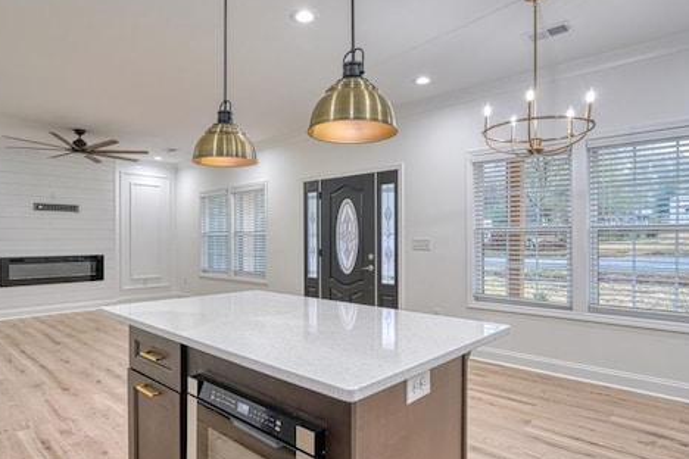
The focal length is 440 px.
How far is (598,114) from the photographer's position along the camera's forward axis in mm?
3924

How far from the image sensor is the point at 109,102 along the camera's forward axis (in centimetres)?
471

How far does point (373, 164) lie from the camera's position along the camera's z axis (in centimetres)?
534

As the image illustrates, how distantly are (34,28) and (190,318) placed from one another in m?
2.67

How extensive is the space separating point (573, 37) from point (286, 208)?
3.98 metres

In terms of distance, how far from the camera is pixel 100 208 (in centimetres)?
743

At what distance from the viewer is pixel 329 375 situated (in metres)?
1.12

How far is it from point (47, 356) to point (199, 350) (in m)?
3.97

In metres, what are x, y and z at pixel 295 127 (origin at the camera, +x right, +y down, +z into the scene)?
(-0.69, -1.39, 5.99)

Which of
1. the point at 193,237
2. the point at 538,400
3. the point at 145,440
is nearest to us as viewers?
the point at 145,440

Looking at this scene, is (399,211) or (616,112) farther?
(399,211)

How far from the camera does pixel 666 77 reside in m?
3.67

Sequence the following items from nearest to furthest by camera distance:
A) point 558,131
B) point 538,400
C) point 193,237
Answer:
point 538,400 → point 558,131 → point 193,237

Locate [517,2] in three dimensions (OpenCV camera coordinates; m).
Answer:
(1.10, -1.46, 3.00)

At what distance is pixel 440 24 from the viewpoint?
3246 mm

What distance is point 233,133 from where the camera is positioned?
2346mm

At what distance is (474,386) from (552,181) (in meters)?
1.98

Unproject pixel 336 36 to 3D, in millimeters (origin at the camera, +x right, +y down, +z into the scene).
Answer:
(-73, -1436, 3331)

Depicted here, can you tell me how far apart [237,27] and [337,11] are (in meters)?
0.74

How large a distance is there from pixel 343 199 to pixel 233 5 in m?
3.04

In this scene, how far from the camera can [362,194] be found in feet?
17.8

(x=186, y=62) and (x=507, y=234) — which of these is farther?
(x=507, y=234)
